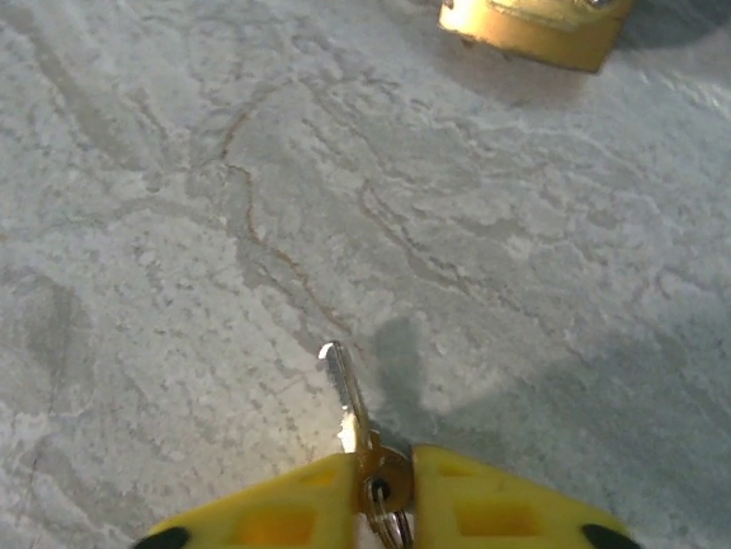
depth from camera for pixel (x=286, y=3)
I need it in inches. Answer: 3.9
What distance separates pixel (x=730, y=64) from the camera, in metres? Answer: 0.089
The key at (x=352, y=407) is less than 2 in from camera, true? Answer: no
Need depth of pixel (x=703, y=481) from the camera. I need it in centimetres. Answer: 8.8
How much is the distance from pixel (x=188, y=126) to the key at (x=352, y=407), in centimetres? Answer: 6.4
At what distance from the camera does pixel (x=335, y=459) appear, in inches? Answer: 3.3
